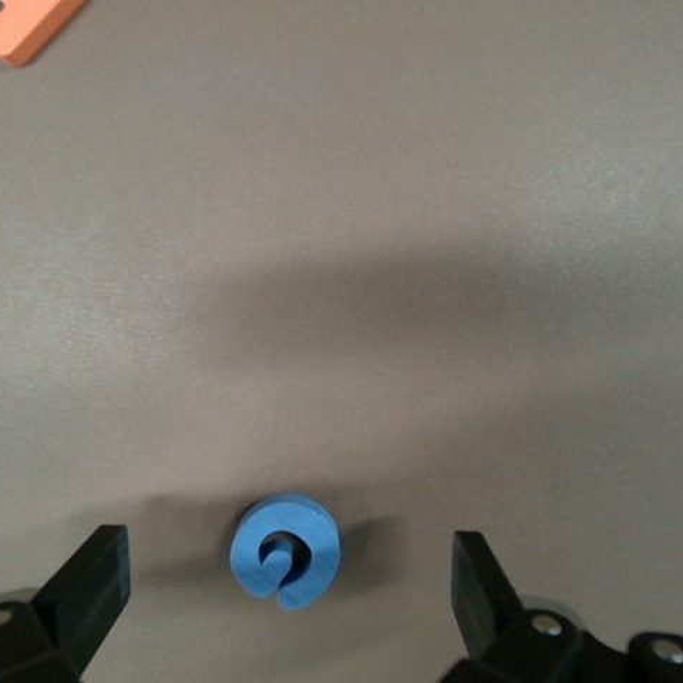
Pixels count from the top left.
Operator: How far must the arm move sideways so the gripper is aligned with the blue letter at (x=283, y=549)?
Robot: With respect to the gripper tips, the lateral displacement of the blue letter at (x=283, y=549) is 0.1 inches left.
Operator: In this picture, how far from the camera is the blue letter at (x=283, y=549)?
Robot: In camera coordinates, the blue letter at (x=283, y=549) has a depth of 6.4 inches.
